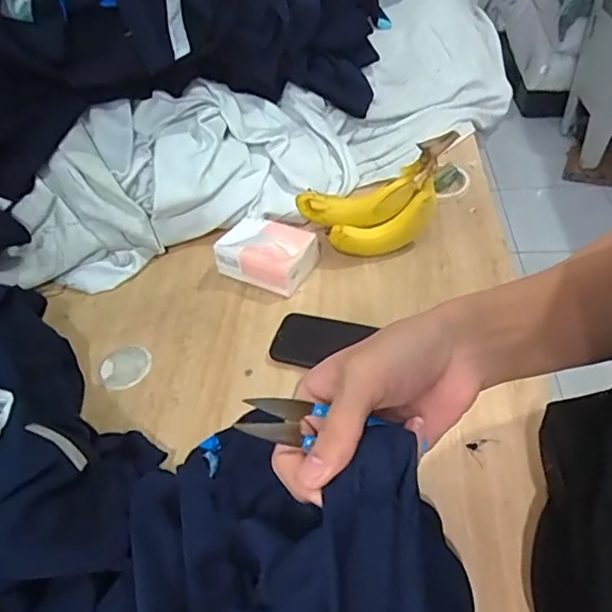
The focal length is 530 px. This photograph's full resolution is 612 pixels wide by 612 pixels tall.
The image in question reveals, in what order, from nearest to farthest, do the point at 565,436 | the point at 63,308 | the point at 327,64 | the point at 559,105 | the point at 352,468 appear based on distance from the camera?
the point at 352,468, the point at 565,436, the point at 63,308, the point at 327,64, the point at 559,105

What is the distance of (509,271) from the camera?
0.768 m

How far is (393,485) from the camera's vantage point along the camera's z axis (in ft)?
0.965

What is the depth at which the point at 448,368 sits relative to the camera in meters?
0.322

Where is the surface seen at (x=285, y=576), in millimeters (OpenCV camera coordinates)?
(-13, 173, 340)

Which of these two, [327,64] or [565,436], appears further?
[327,64]

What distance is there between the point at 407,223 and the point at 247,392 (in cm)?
32.3

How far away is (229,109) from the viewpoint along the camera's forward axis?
0.842 meters

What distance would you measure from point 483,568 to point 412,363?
274 millimetres

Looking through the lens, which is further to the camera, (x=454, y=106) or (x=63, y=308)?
(x=454, y=106)

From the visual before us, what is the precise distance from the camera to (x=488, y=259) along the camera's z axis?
2.522 ft

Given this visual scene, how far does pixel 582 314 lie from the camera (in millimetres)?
371

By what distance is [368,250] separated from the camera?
762 mm

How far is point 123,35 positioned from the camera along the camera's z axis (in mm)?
732

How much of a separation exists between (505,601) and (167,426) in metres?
0.378

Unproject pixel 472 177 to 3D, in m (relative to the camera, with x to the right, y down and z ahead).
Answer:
(0.273, -0.210, 0.874)

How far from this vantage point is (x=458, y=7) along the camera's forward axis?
1.117 m

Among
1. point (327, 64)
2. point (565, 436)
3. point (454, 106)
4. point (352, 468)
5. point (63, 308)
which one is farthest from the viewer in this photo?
point (454, 106)

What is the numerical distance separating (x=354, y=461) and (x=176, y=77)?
2.180 feet

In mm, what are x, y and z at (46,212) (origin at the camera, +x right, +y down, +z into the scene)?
(-377, -136, 773)

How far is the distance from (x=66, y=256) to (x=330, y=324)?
40.8cm

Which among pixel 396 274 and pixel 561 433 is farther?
pixel 396 274

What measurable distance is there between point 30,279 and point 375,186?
0.556 meters
